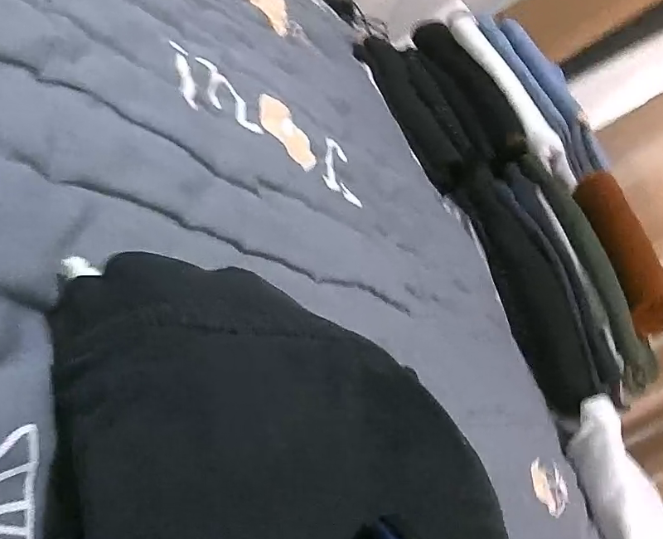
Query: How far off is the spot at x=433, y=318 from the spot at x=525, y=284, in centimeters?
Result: Estimated: 33.5 cm.
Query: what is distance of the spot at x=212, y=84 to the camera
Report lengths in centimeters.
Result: Approximately 35.8 cm.
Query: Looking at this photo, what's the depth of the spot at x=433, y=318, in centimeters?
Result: I'd say 48.6 cm.
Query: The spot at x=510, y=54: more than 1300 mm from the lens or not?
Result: No
